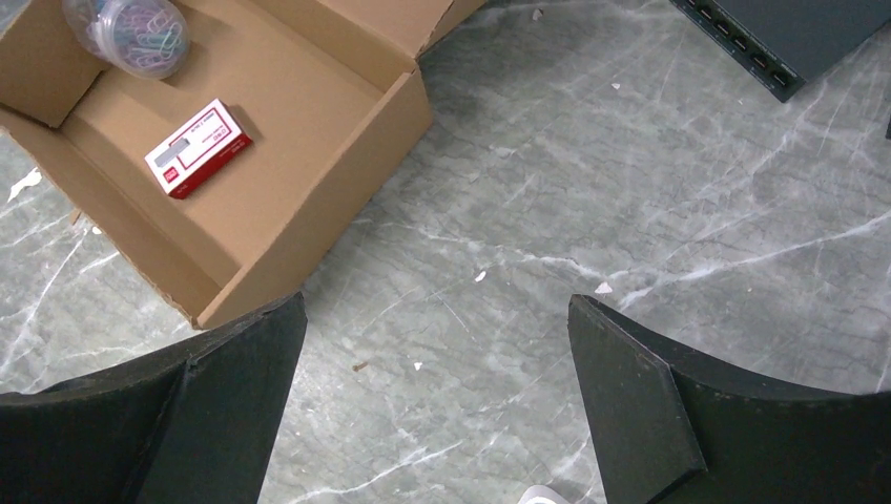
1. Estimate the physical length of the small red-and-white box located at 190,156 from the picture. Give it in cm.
6.8 centimeters
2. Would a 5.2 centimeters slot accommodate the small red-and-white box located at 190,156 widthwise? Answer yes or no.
yes
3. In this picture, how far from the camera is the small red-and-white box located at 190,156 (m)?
0.318 meters
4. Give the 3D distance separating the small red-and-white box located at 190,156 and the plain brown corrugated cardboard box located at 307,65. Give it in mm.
106 millimeters
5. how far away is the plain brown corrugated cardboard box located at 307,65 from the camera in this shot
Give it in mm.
336 millimeters
